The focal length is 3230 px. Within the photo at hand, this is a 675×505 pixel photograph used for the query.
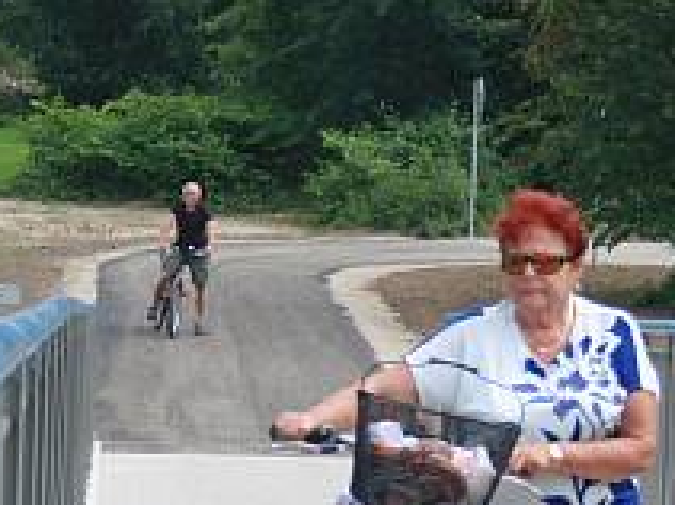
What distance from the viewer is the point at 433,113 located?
67264 millimetres

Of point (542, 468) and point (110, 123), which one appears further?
point (110, 123)

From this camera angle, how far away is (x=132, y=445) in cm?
2648

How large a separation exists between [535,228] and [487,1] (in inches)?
2361

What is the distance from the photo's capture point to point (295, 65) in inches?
2791

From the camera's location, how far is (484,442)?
23.2 feet

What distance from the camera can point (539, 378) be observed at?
7.37 m

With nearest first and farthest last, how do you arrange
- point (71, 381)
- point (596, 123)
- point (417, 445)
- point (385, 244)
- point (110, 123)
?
point (417, 445) → point (71, 381) → point (596, 123) → point (385, 244) → point (110, 123)

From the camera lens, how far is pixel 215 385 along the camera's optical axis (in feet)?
105

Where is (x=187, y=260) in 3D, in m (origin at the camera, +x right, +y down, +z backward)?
(-1.66, 0.09, -35.68)

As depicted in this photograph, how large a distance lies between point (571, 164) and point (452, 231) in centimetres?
2136

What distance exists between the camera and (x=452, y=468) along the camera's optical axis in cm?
701

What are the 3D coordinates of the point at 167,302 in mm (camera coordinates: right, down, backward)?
(-1901, 556, -36167)

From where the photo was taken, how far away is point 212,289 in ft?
141

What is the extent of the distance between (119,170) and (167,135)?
167 cm

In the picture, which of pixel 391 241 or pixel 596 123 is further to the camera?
pixel 391 241

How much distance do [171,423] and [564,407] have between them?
21.3m

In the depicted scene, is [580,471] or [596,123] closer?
[580,471]

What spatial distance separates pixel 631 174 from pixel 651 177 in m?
0.25

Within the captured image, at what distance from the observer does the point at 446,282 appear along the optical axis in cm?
4667

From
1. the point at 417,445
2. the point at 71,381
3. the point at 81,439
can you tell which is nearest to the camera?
the point at 417,445

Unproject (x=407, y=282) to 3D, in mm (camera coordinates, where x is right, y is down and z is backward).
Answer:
(1011, 437, -46385)

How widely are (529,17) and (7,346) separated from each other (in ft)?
163
